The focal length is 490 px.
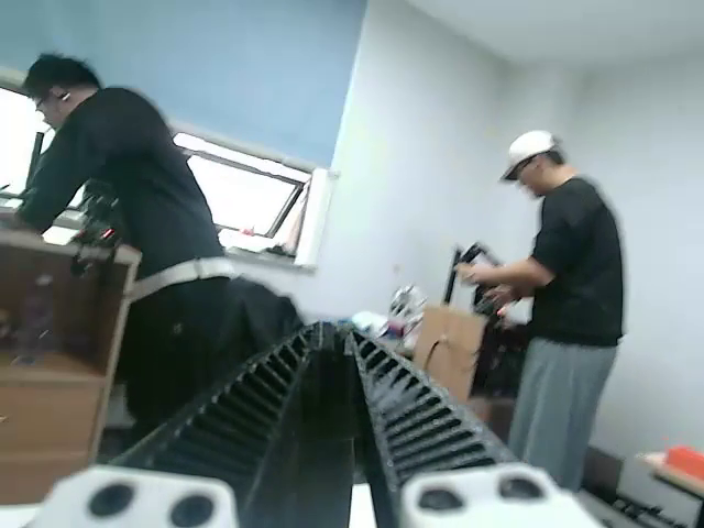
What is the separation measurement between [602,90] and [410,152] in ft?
4.206

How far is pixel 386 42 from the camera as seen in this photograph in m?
2.879

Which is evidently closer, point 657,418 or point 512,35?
point 657,418

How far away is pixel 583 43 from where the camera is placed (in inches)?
116.86

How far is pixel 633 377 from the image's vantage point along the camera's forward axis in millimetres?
2740

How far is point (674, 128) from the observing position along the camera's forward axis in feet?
9.030

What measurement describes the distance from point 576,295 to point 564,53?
6.352 feet

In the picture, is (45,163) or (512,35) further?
(512,35)

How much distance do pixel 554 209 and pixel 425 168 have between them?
1.373m

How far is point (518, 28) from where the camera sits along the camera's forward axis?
297.3cm

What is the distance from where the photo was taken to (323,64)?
268.1 centimetres

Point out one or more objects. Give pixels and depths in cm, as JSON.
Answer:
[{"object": "shirt", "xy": [149, 182], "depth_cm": 137.9}]

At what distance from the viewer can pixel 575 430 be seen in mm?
1934

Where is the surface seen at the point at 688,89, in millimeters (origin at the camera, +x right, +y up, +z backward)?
(1785, 960, -2721)

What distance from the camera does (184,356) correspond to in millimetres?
1506

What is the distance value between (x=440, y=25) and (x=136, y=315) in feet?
8.342

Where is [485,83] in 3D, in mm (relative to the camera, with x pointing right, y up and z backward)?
(816, 1205, -3304)

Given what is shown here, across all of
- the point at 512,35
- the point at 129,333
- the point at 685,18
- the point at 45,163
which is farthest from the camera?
the point at 512,35
